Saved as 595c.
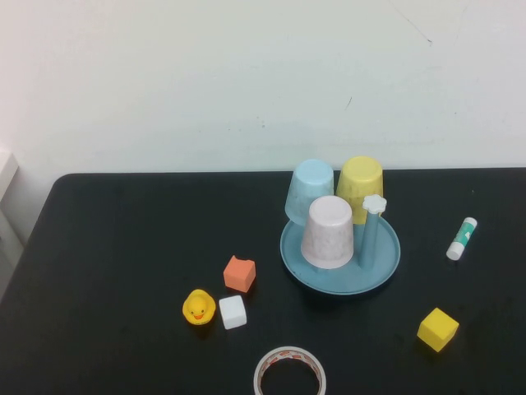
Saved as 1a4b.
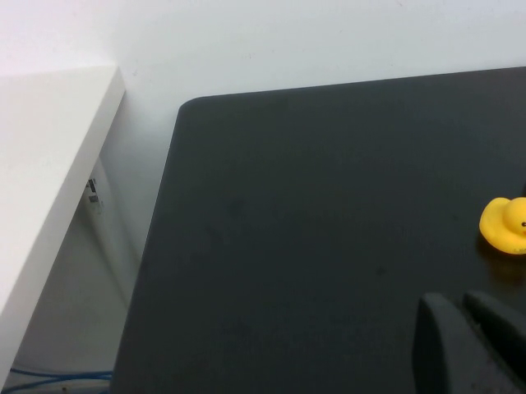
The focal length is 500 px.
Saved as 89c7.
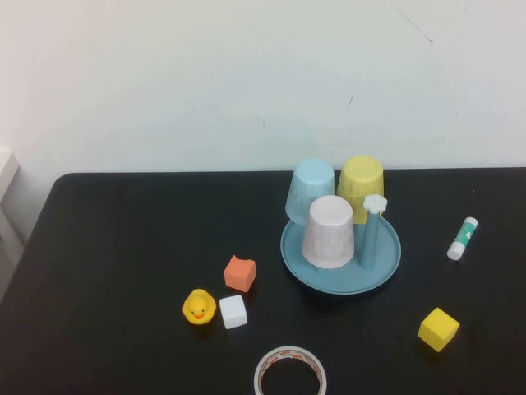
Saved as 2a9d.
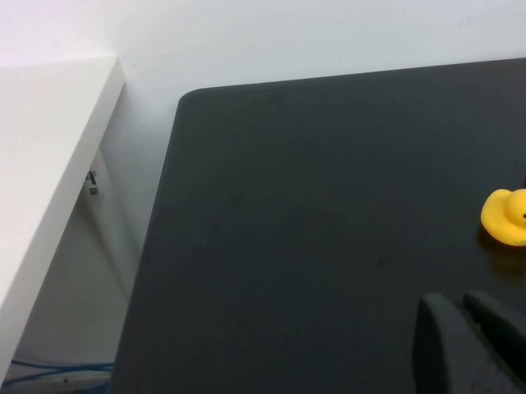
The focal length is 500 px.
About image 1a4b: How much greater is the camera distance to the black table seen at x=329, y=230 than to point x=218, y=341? 7.6cm.
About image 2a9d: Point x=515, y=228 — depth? Close to 39.8cm.
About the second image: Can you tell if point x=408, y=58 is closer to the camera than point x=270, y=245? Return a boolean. false
